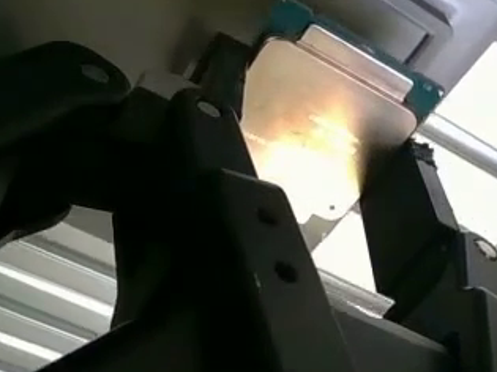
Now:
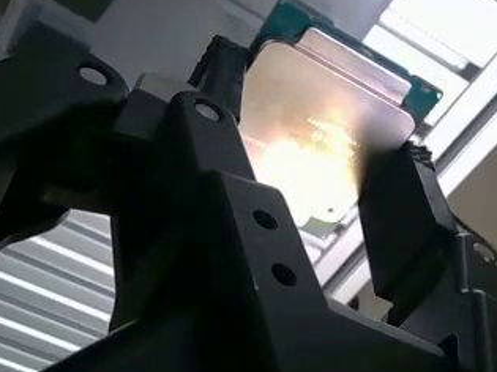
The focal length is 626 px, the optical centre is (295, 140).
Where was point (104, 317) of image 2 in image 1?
out of view
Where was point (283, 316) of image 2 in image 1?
on the gripper
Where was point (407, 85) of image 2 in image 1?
moved
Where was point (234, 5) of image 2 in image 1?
hidden
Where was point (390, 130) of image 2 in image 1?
moved
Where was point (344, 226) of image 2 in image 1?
hidden
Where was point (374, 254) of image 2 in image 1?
on the gripper
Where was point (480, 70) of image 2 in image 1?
out of view
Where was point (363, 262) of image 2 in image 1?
out of view
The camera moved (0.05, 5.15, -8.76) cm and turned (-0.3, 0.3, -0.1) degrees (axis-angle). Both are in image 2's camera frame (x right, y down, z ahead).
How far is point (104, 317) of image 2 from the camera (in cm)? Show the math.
In image 1: out of view, so can't triangulate
Estimated depth ≈ 40.5 cm
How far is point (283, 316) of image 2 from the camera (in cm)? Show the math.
In image 1: it moves with the camera, so can't triangulate
Estimated depth ≈ 7.1 cm
